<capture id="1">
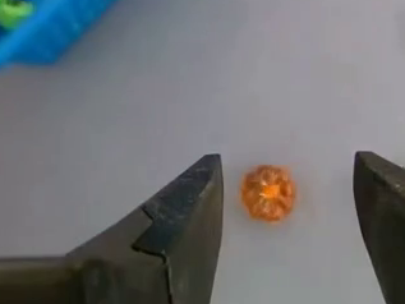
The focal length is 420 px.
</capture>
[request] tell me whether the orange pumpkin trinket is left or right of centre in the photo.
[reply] Right
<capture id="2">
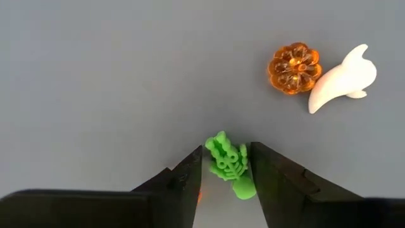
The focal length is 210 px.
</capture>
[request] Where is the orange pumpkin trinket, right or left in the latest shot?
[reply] Right
